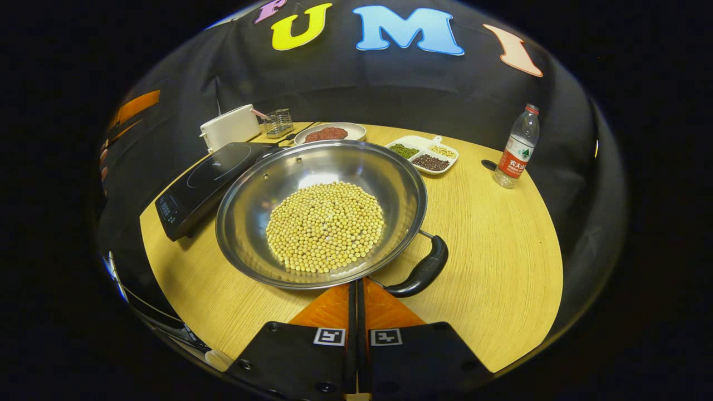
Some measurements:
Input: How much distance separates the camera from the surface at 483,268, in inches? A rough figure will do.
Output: Somewhere near 7 inches.
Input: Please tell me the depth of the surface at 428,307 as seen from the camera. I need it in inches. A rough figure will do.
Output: Its depth is about 6 inches.
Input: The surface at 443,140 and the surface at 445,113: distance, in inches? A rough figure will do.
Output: About 4 inches apart.
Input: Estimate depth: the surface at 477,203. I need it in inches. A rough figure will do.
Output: Roughly 11 inches from the viewpoint.
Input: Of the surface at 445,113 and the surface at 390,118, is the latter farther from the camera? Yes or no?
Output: Yes
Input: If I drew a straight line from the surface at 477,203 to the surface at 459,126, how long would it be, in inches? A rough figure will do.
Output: It's about 15 inches.
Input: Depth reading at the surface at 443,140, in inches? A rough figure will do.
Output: It's 19 inches away.
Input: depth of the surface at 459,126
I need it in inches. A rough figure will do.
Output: About 18 inches from the camera.
